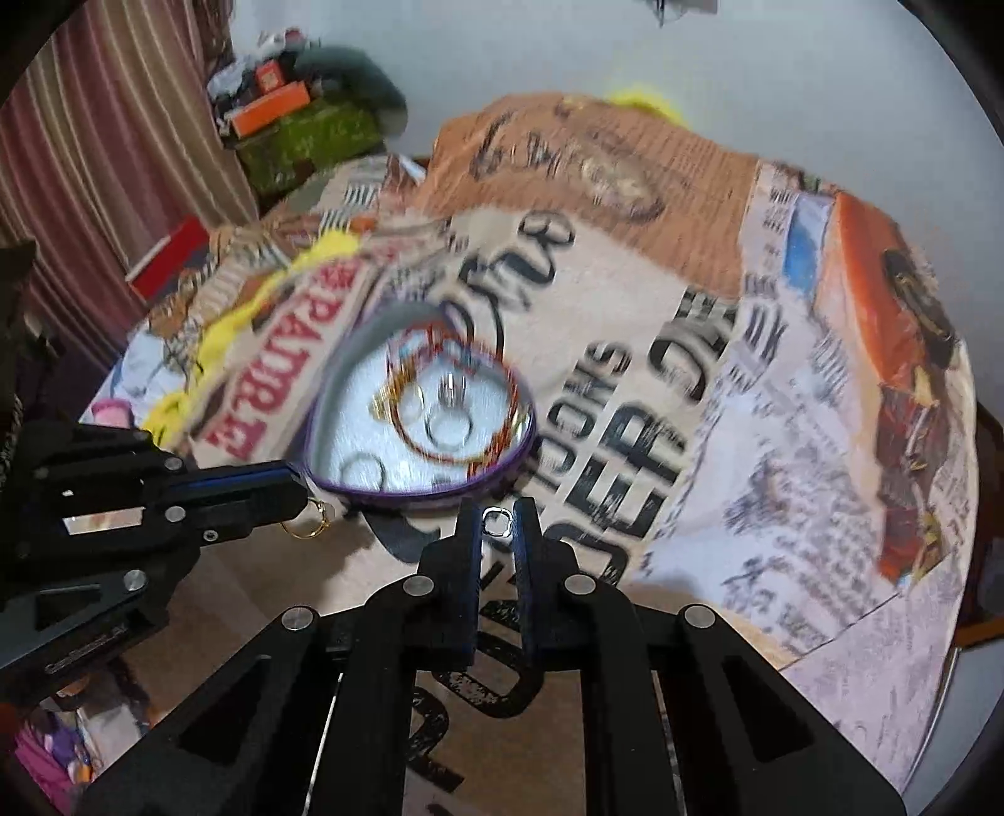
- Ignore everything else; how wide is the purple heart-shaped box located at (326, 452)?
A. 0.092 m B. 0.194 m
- A
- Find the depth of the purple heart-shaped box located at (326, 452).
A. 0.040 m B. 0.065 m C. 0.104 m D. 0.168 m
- D
